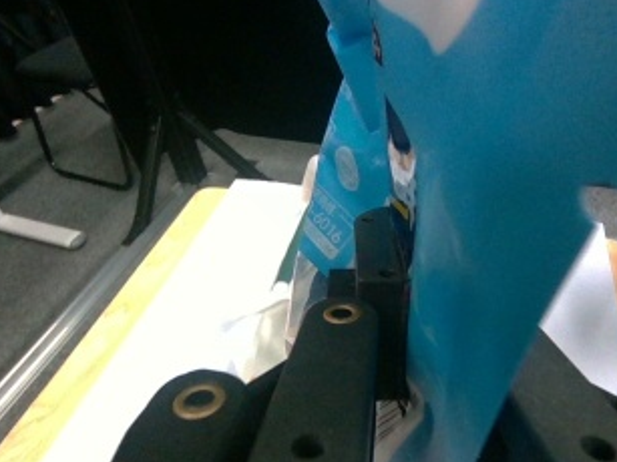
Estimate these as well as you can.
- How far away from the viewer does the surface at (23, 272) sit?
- 148.0 centimetres
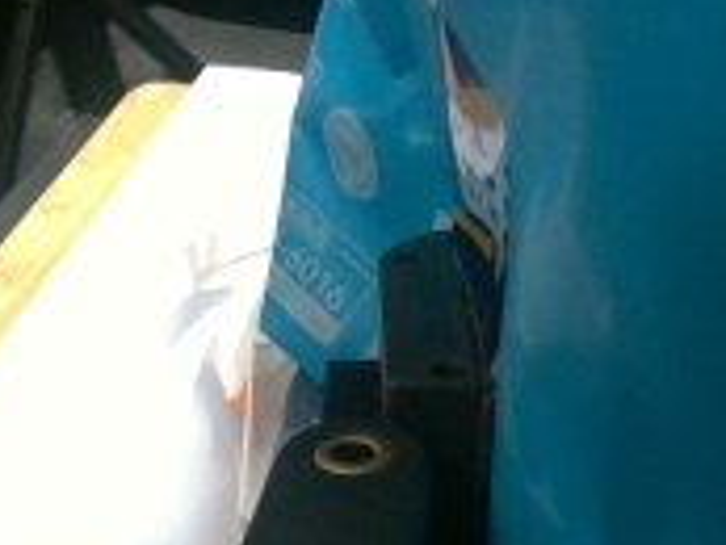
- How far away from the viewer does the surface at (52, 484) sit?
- 45.7 centimetres
